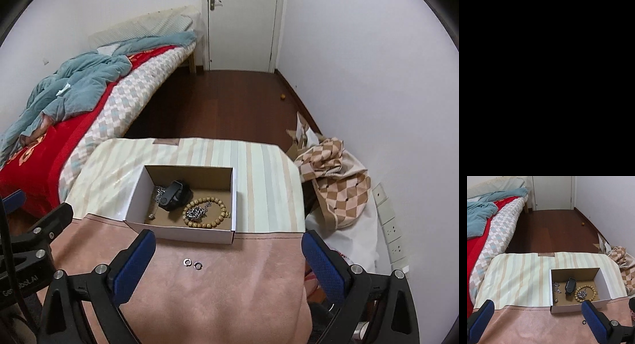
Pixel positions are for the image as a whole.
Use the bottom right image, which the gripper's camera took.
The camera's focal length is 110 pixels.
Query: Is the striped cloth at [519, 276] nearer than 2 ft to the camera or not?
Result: Yes
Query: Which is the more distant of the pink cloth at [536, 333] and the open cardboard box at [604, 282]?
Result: open cardboard box
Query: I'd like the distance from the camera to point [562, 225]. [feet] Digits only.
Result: 5.4
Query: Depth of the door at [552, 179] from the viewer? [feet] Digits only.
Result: 5.6
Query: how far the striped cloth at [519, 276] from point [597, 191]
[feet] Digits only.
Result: 5.1
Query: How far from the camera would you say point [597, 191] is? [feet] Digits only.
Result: 3.9
